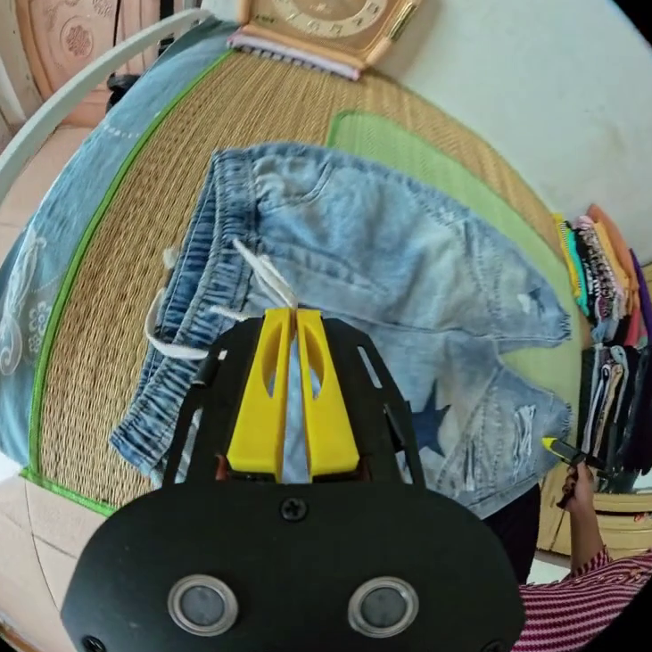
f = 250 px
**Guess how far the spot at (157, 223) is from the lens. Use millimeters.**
216

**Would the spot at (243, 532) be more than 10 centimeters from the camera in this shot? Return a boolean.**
False

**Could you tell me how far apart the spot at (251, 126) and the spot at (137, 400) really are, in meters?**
0.375

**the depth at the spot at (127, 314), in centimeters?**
19.3

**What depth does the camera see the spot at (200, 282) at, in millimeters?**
210

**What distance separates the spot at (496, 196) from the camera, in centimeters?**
50.6

